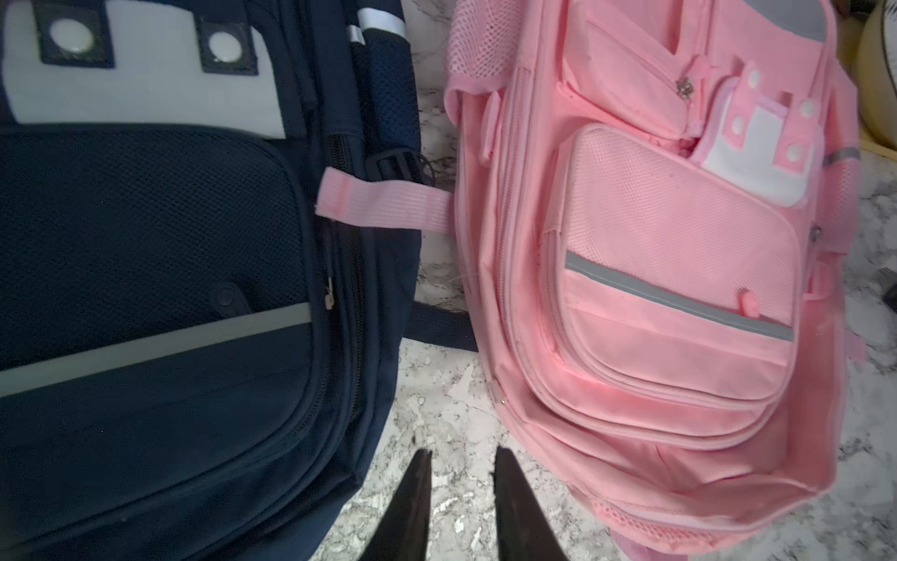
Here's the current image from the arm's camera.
Operator: A hand reaching in from which edge of the photo is less likely to knock the navy backpack located at column 203, row 316, left or right?
Robot: right
Operator: Where, left or right, would the navy backpack located at column 203, row 316 be in a top-bottom flipped copy of the picture?
Robot: left
